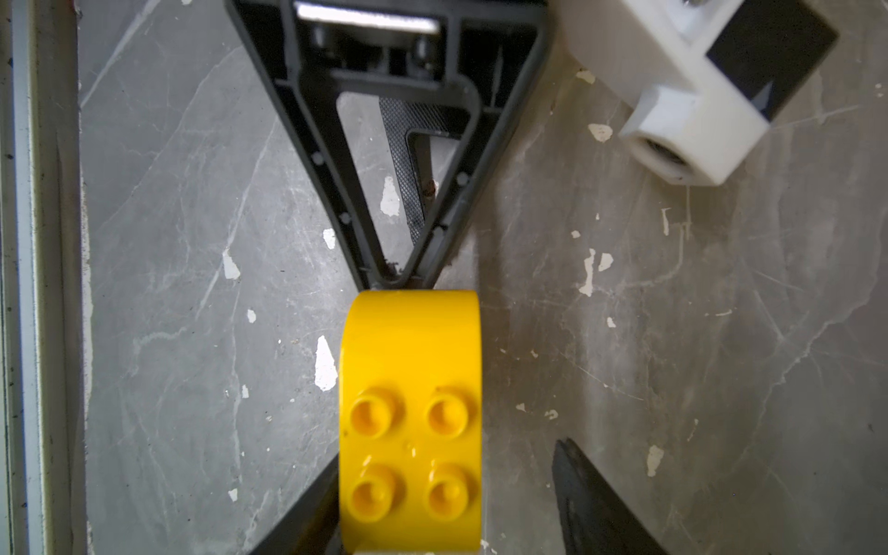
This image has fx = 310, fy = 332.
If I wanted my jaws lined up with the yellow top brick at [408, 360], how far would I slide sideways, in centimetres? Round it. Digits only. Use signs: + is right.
-1
